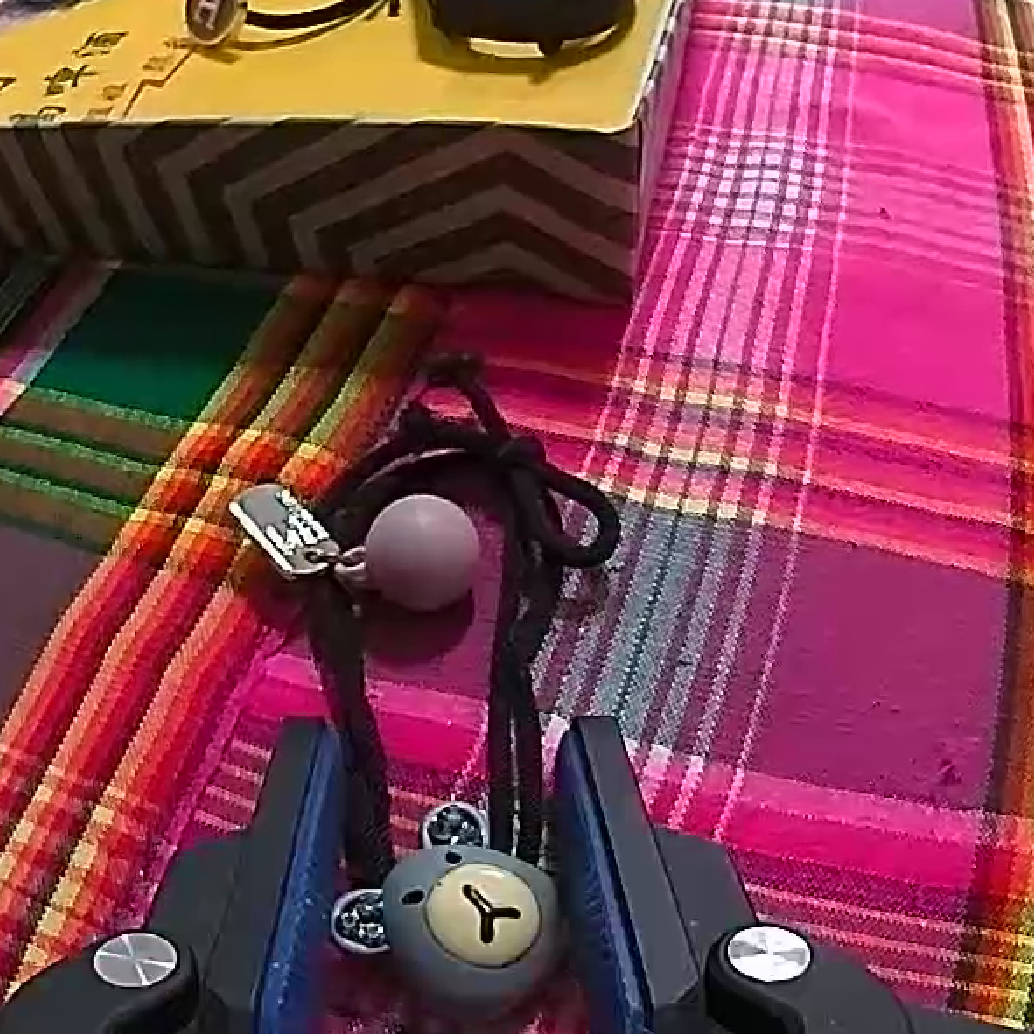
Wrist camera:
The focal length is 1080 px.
1. Let's figure out how wide the mauve ball is. Measure in meters.
0.016 m
2. Find a grey bear charm. Give the pixel, then the depth in meters.
column 469, row 912, 0.107 m
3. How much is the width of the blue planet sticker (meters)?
I don't see any blue planet sticker in this image.
